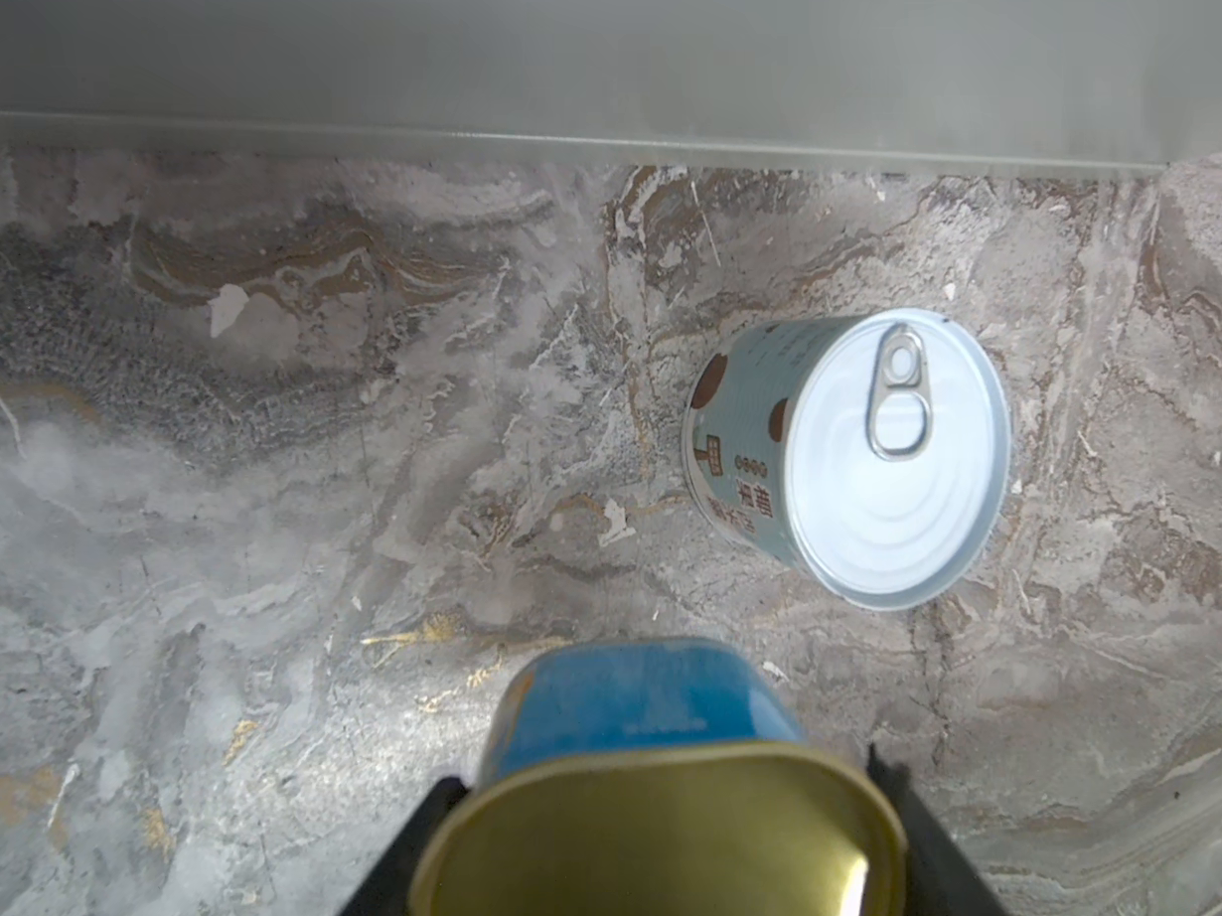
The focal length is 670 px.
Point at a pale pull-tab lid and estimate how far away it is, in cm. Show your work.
Position in the image: (903, 396)
Edge pixels: (899, 324), (899, 460)
Size in the image = 460 - 324 = 136 px
True size ~ 3.4 cm
Depth = focal length * true size / size in the image = 670 * 3.4 / 136 = 16.8 cm
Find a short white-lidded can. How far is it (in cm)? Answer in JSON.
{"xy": [843, 417], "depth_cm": 17.0}
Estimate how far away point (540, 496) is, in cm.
20.2
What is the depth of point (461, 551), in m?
0.195
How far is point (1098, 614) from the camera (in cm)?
31.3
